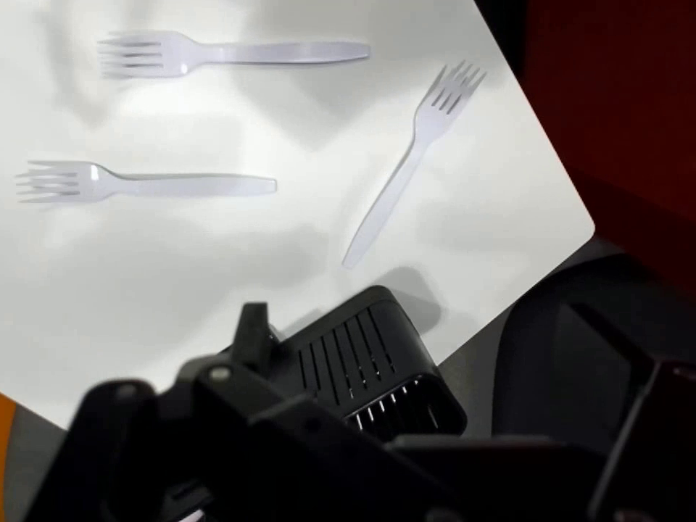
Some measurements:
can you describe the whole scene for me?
a white table with a rounded corner holds three light plastic forks, two lying sideways and one at a slant. a black container with slots sits at the table's lower edge, partly hidden by dark gripper parts. beyond the table there's a dark red area on the right and a bit of orange at the lower left.
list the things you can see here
plastic forks, white table, black slotted container, dark gripper parts
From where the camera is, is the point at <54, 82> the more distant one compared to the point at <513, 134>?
no
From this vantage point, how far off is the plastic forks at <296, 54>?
approximately 327 mm
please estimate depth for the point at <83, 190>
approximately 336 mm
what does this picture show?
it shows a white tabletop seen from above with three pale plastic forks on it and a black slotted container near the gripper.
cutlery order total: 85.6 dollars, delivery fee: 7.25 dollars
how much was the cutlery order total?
the cutlery order total was 85.6 dollars.
